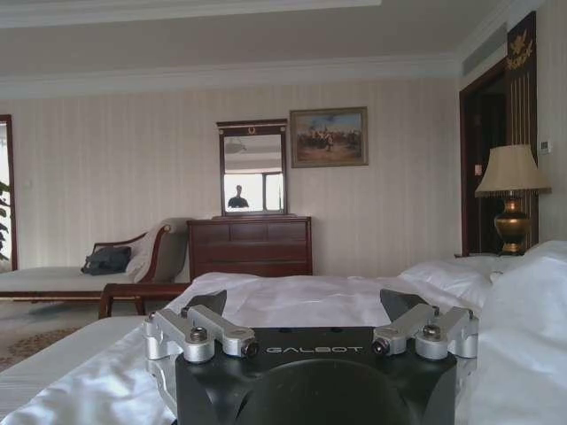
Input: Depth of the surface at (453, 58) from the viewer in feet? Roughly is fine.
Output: 12 ft
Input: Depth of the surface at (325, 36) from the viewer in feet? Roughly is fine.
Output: 10 ft
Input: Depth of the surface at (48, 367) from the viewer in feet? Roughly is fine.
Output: 4 ft
